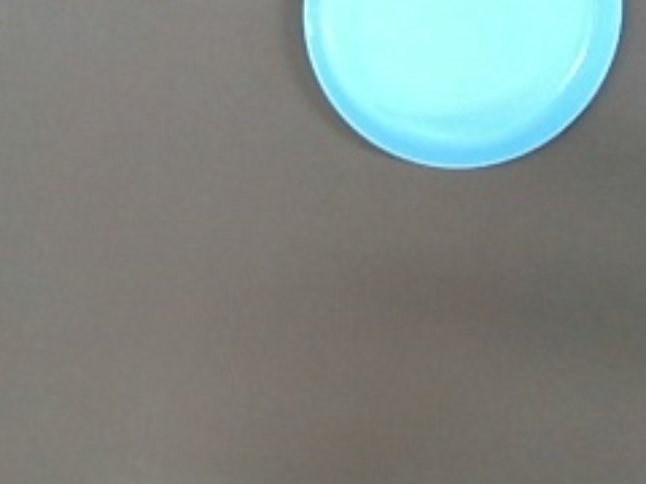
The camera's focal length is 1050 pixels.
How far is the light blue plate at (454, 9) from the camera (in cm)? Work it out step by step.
Actual size ≈ 18.5 cm
Edges: (305, 9), (620, 9)
Size in the image = 620 - 305 = 315 px
Distance = focal length * actual size / size in the image = 1050 * 18.5 / 315 = 61.7 cm
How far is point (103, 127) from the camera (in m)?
0.653
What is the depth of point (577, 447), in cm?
68.2
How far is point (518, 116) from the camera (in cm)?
63.5
